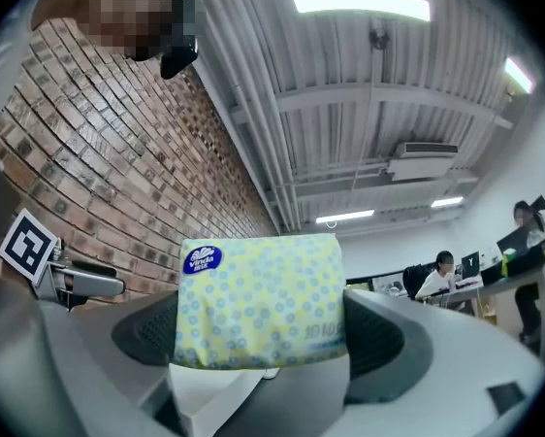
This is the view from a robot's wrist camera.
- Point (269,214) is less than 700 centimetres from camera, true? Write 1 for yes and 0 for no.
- 1
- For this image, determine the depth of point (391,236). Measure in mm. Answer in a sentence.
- The distance between the lens and point (391,236) is 3367 millimetres.
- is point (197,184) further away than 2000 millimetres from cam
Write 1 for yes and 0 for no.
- 0
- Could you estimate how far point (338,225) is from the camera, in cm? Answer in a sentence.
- Point (338,225) appears at a camera distance of 362.4 centimetres.
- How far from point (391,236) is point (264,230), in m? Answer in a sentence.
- The direct distance between point (264,230) and point (391,236) works out to 3.511 metres.
